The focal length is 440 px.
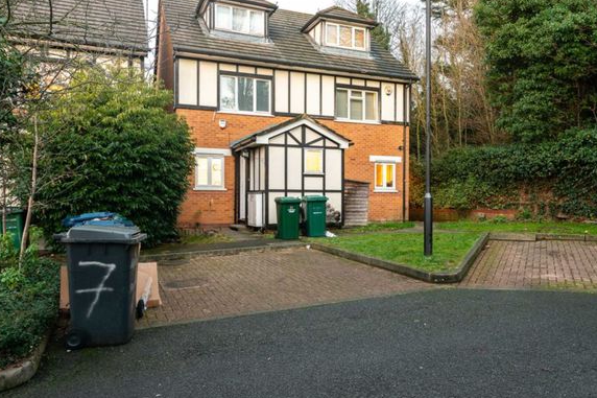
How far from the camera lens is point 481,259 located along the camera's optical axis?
910 centimetres

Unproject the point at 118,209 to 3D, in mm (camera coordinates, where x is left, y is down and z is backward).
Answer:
(4033, 234, -10002)

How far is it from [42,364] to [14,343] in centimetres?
34

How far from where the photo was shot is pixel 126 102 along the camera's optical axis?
33.0 feet

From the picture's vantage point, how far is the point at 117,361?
4010mm

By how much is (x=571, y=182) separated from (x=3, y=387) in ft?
57.5

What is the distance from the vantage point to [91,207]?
980 centimetres

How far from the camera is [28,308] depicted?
15.5 ft

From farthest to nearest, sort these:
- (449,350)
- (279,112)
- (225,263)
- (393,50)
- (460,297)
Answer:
(393,50), (279,112), (225,263), (460,297), (449,350)

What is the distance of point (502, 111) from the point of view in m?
19.0

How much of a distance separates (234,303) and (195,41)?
12221 millimetres

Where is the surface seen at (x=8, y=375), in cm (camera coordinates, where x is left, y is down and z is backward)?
(226, 138, -350)

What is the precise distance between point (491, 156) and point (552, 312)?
13.9 meters

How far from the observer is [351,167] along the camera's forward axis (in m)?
17.7

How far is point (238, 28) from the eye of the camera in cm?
1707

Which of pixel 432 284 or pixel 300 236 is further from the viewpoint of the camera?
pixel 300 236

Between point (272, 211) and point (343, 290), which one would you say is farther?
point (272, 211)

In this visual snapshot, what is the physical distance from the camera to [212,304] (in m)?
5.96

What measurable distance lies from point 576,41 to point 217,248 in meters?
14.1

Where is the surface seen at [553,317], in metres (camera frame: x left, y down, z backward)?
(-2.96, 1.37, -5.05)

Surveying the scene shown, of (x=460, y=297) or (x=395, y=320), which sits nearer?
(x=395, y=320)

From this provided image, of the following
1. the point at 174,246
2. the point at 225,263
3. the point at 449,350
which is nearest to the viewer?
the point at 449,350

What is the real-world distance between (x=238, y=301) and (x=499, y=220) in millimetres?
13910
